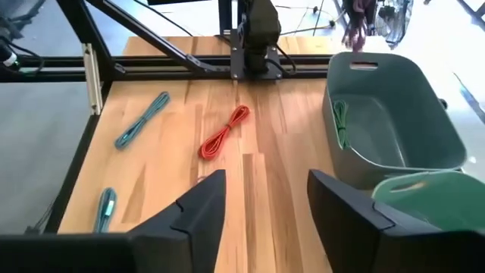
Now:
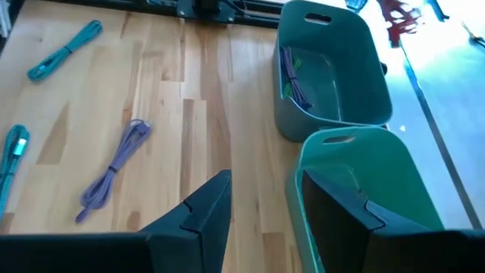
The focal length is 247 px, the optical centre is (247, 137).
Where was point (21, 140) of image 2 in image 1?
[110, 202]
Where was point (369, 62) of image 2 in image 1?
[425, 100]
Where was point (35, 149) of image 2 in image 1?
[121, 209]
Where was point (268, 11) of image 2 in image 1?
[315, 63]
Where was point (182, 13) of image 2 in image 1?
[235, 76]
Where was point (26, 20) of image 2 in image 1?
[112, 98]
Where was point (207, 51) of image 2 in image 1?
[260, 107]
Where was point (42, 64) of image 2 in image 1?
[125, 134]
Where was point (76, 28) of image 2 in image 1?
[149, 100]
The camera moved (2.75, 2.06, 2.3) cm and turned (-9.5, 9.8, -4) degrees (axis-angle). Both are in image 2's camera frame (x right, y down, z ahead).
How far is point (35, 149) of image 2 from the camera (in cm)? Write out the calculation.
Same point in image 1: (121, 209)
Lens distortion: small
Without the rotation = (121, 209) rotated by (9.5, -9.8, 4) degrees = (64, 161)
Parallax in x = 64 - 35 = 29 px
Pixels from centre = 64 - 247 = -183 px
Depth = (focal length * move right - pixels from centre * move ahead) / parallax = (247 * 2.75 - (-183) * 2.3) / 29 = (679.25 - (-420.9)) / 29 = 1100.15 / 29 = 37.9 cm
